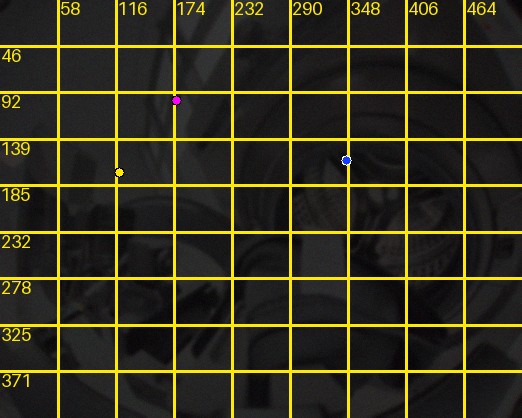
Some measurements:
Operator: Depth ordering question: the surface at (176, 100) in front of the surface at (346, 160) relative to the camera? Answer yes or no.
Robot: No
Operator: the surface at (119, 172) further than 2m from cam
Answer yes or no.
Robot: Yes
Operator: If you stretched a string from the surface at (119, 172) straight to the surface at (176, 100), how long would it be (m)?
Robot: 2.70
